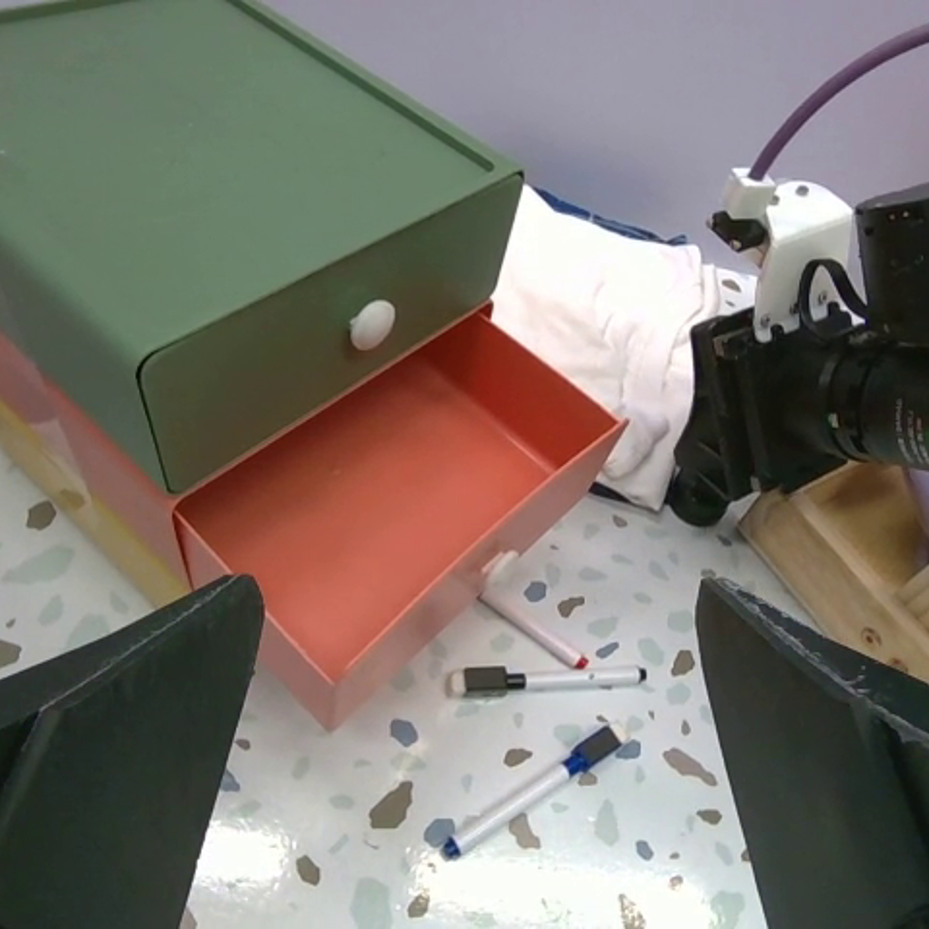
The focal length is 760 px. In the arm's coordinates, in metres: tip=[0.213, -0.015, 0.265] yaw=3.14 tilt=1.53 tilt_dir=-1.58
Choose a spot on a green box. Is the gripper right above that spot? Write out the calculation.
Green box: pixel (165, 188)
Going straight down, the gripper lands at: (390, 875)
Gap right in the image: about -0.111 m
Gap up in the image: about 0.171 m
Image right, in the arm's axes = (cos(yaw), sin(yaw)) = (cos(3.14), sin(3.14)) = (-1.000, 0.002)
Image up, in the arm's axes = (-sin(yaw), cos(yaw)) = (-0.002, -1.000)
Move = gap right * image right + gap up * image up = -0.111 * (-1.000, 0.002) + 0.171 * (-0.002, -1.000) = (0.111, -0.171) m
Target = tip + move = (0.213, -0.015) + (0.111, -0.171) = (0.324, -0.186) m
Length of the move = sqrt(0.111^2 + (-0.171)^2) = 0.204 m
Lined up (within 0.02 m)? 0.204 >= 0.02, so no
